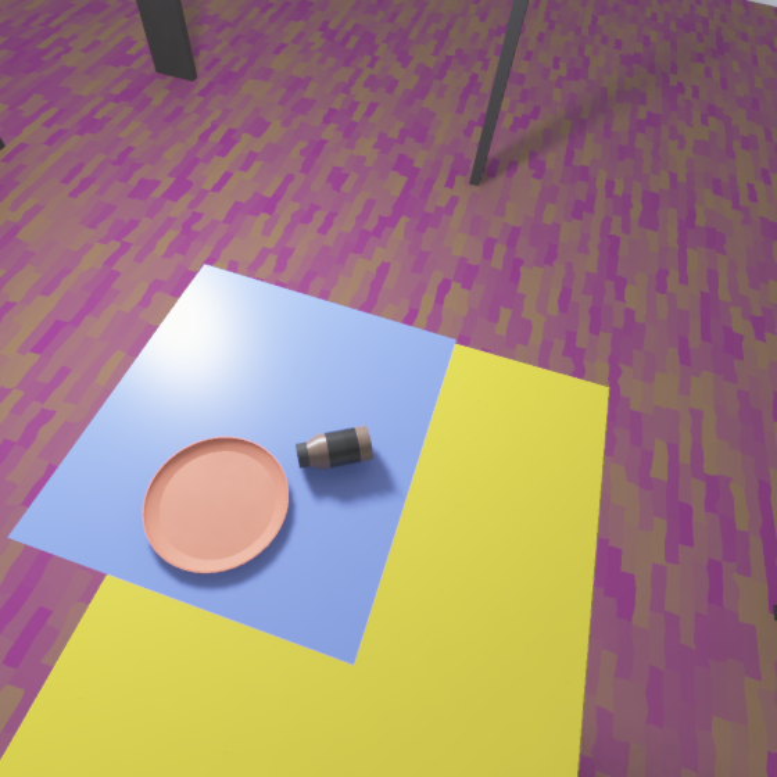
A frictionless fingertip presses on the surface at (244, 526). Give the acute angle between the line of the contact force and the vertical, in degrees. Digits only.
0
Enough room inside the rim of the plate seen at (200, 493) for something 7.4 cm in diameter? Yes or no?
yes
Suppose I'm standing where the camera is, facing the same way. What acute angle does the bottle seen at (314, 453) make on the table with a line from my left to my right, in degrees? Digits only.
14
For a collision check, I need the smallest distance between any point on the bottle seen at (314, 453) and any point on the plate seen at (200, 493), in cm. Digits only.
1.8
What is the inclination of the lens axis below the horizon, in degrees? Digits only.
58
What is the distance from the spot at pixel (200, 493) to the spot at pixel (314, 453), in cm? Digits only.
14.1
